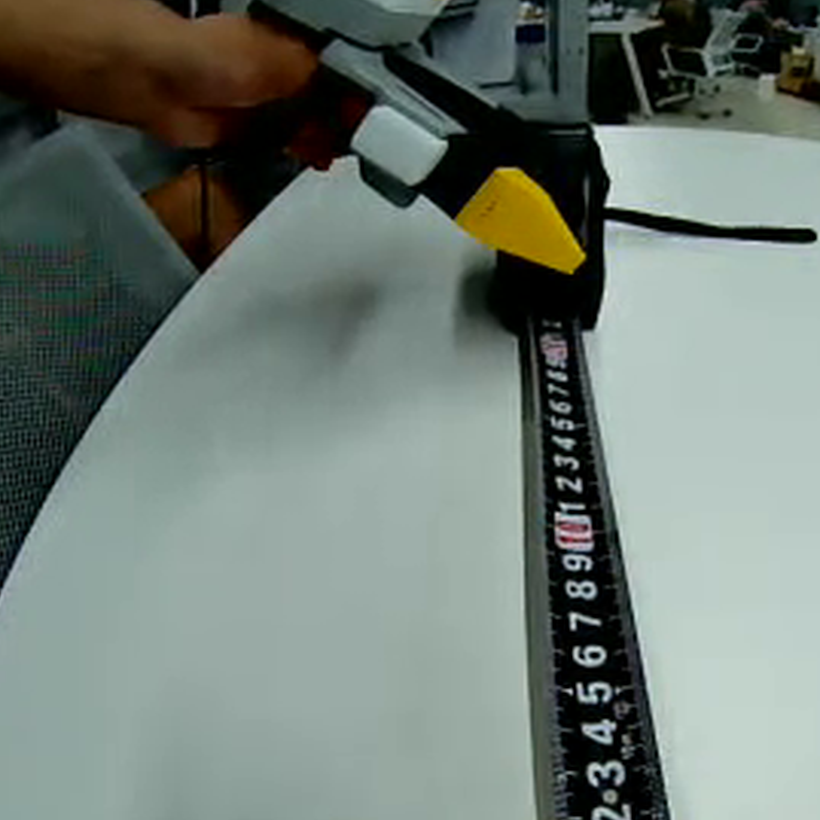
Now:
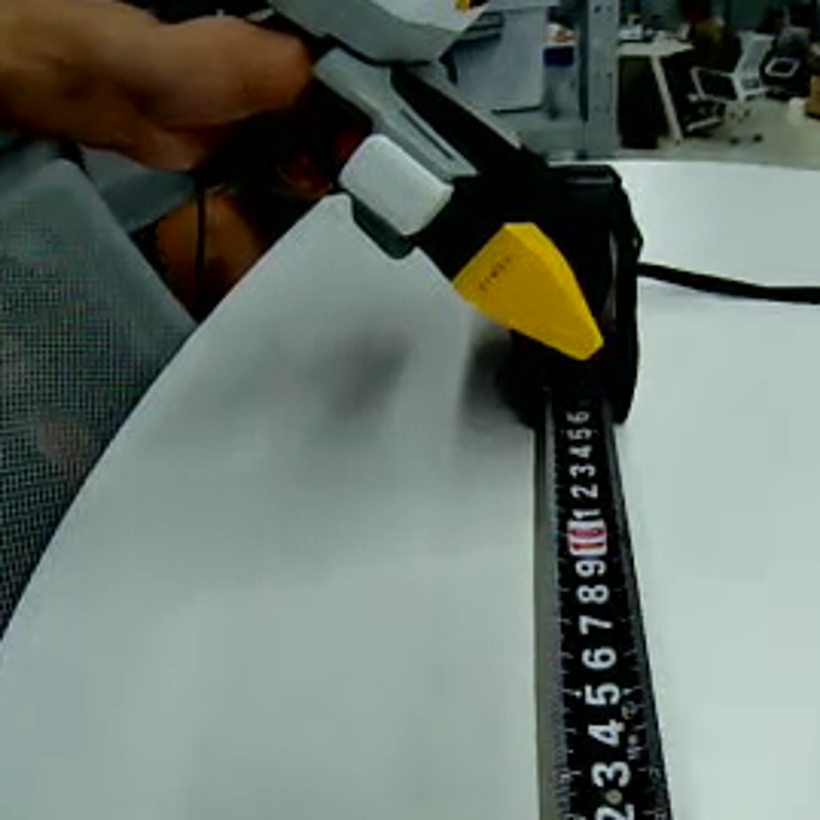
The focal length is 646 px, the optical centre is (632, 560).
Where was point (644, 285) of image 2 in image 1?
[611, 226]
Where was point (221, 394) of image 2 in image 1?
[231, 326]
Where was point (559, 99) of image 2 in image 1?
[530, 75]
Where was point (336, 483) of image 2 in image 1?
[345, 384]
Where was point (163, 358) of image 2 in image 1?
[170, 302]
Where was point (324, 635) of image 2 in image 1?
[338, 496]
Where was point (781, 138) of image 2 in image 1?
[751, 113]
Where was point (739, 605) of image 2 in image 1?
[697, 462]
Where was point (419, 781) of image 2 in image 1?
[423, 599]
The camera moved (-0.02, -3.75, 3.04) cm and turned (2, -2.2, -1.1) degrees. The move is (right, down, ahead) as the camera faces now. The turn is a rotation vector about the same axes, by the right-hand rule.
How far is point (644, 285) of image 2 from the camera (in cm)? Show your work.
Match in image 1: (611, 226)
Lens distortion: too large to triangulate
Depth: about 32.3 cm
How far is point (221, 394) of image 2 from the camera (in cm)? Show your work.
Match in image 1: (231, 326)
Lens distortion: too large to triangulate
Depth: about 25.4 cm
